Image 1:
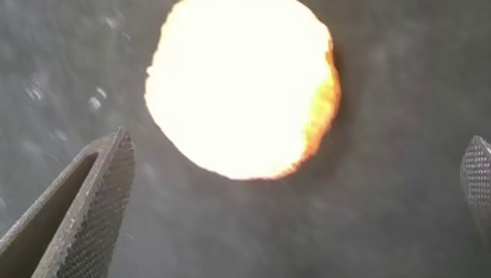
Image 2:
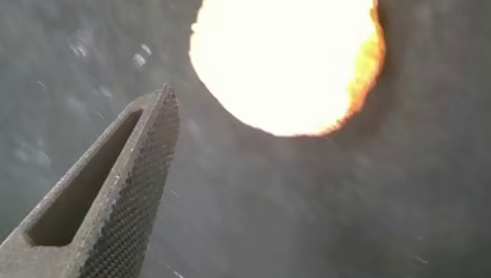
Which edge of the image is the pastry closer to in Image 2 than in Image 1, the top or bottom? top
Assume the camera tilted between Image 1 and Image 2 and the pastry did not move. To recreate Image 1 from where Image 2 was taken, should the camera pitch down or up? up
